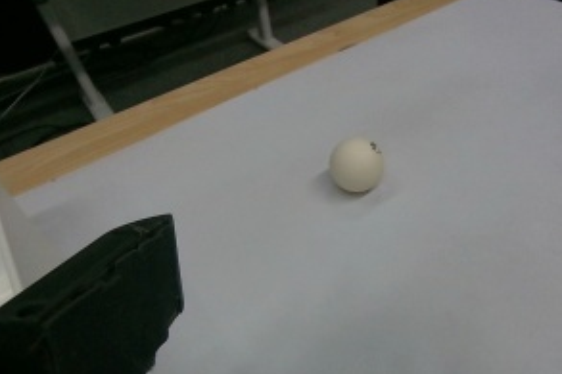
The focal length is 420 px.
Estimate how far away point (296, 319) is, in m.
0.25
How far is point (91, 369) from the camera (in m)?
0.06
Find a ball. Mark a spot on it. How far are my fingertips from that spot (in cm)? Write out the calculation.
Where the fingertips would meet: pixel (380, 244), depth ≈ 11.4 cm
Ball: pixel (357, 163), depth ≈ 29.2 cm
Ahead = object depth − fingertip depth = 29.2 − 11.4 = 17.8 cm
Right of the fingertips ≈ -0.1 cm
Down from the fingertips ≈ -4.5 cm
Total distance = √(ahead² + right² + down²) = √(17.8² + (-0.1)² + (-4.5)²) = 18.4 cm
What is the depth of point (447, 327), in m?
0.24
